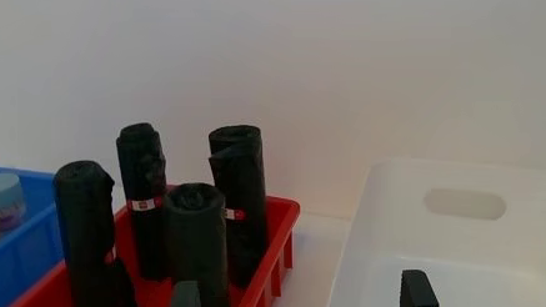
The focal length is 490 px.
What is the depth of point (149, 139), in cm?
45.6
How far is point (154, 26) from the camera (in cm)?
59.2
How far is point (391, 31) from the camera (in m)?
0.518
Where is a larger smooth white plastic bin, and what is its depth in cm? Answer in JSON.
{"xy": [517, 252], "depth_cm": 49.4}
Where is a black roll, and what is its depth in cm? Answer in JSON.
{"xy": [236, 149], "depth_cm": 42.7}
